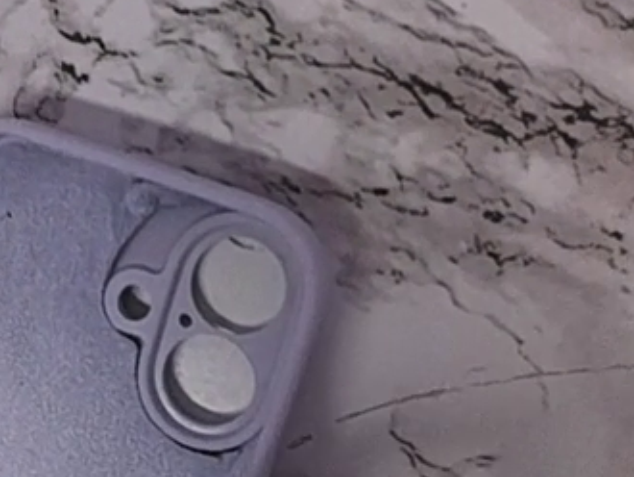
What's the z-distance of point column 145, row 308 from the camera? About 12 cm.
I'm wondering how far point column 450, row 333 is from point column 208, row 264. About 4 cm.
how far away is point column 423, row 141 from the camera in this shot About 11 cm.
how far is it point column 423, row 141 to point column 145, row 308 About 6 cm.
What depth does the camera see point column 341, row 49 at? About 11 cm.
What distance is point column 450, row 333 from the camera at? About 11 cm.
I'd like the distance from the camera to point column 208, row 264. About 11 cm.
